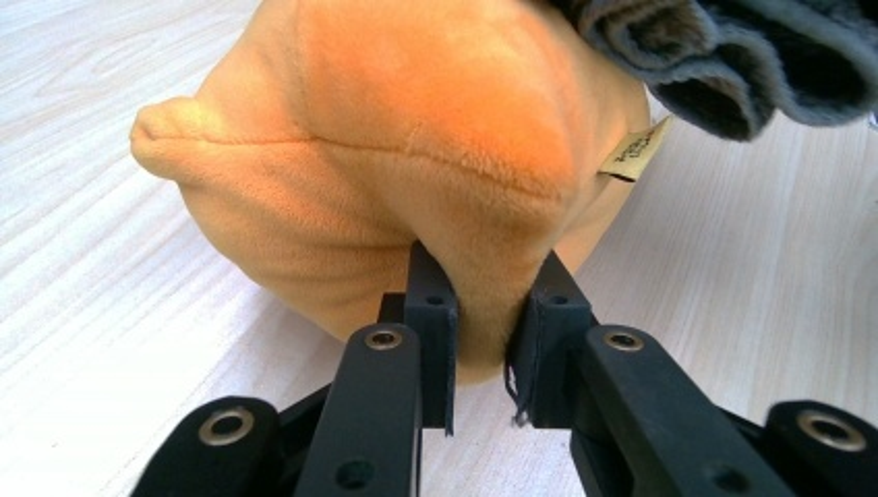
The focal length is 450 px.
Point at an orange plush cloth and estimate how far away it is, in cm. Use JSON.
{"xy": [394, 123], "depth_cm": 7.8}
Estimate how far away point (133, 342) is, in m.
0.150
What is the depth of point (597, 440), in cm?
7.2
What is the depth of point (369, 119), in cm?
8.1
